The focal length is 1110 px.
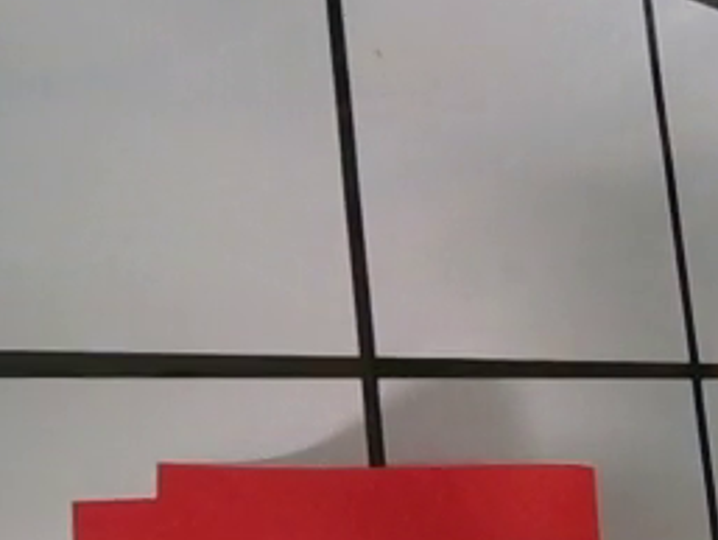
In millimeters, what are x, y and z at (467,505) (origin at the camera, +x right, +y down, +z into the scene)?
(21, 45, 206)

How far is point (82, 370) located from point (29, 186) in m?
0.028

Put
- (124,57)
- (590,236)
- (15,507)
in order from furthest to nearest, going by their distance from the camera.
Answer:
1. (590,236)
2. (124,57)
3. (15,507)

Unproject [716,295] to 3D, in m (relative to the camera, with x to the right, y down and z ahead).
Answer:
(0.089, 0.006, 0.273)

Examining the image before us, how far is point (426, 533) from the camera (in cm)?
19.9

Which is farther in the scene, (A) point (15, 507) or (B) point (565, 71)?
(B) point (565, 71)

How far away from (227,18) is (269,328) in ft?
0.180

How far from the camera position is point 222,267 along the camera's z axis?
185 mm

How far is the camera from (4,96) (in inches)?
6.65

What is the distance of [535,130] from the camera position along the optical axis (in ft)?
0.798

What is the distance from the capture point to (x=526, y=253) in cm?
23.3

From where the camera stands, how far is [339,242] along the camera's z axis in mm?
202

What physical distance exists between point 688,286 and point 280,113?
4.67 inches

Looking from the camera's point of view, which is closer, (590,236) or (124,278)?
(124,278)

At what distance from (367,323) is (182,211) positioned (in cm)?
4.0

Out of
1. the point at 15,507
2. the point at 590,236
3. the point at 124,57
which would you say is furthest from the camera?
the point at 590,236

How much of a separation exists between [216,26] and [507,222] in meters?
0.073

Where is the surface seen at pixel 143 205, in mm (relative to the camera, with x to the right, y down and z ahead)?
(-34, -10, 179)

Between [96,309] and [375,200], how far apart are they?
6.2 cm

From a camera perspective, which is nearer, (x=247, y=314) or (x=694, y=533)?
(x=247, y=314)

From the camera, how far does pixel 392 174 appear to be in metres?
0.214

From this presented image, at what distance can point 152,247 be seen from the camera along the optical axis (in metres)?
0.178

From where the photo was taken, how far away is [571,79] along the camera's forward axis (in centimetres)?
25.5
